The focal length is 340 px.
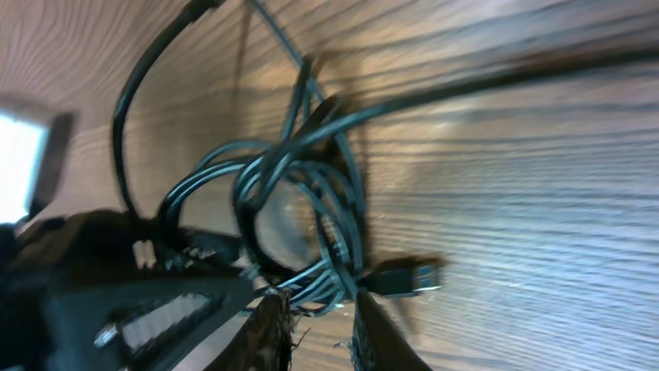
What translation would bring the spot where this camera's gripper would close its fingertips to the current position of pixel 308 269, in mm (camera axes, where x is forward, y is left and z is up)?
(103, 11, -16)

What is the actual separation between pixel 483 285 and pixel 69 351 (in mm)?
171

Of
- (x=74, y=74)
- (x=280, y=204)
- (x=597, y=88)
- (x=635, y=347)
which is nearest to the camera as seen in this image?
(x=597, y=88)

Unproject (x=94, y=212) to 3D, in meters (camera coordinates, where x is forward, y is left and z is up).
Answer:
(0.175, 0.123, -0.015)

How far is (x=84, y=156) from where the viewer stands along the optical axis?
0.401m

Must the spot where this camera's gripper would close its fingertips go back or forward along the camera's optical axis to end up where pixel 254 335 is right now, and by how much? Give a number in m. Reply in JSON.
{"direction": "back", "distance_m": 0.029}

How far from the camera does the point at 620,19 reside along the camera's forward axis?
9.4 cm

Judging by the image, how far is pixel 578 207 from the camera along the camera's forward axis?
11.8 centimetres

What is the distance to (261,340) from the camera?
0.211 ft

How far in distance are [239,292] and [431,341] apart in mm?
110

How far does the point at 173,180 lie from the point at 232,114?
0.116 m

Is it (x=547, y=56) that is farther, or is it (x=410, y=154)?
(x=410, y=154)

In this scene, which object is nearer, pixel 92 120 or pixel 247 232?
pixel 247 232

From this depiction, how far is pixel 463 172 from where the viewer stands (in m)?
0.137

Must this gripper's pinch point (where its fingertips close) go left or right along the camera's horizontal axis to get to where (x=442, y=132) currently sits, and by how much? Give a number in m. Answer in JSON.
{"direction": "right", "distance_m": 0.047}

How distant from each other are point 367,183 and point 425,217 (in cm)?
3.3

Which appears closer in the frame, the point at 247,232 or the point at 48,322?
the point at 48,322

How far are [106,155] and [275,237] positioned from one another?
0.247m

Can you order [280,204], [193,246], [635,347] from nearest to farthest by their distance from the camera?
[635,347]
[193,246]
[280,204]

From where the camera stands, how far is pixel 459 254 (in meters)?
0.154

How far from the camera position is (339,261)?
0.609ft

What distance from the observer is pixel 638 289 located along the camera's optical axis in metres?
0.117

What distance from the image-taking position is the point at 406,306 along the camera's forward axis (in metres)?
0.187

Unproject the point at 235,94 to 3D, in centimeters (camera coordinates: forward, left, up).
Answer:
(19.9, 5.4, 5.3)

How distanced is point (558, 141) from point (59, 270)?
187 millimetres

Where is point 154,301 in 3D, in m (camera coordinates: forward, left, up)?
(0.140, 0.073, -0.050)

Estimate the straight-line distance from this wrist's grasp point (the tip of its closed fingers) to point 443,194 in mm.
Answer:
79
